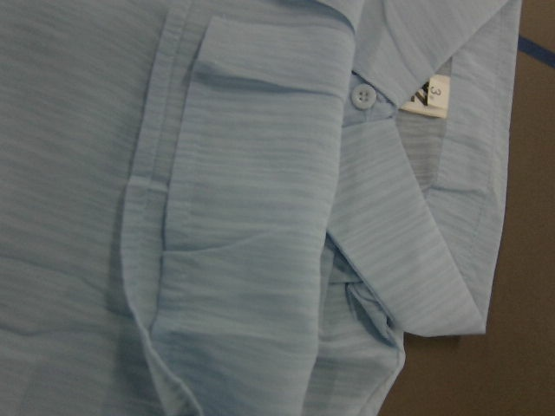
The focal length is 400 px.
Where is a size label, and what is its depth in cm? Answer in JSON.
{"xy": [428, 98], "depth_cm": 20.4}
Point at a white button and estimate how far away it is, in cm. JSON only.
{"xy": [362, 96], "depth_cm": 19.5}
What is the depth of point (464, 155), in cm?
20.3
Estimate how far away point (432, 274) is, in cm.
18.4
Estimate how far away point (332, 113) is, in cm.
18.3
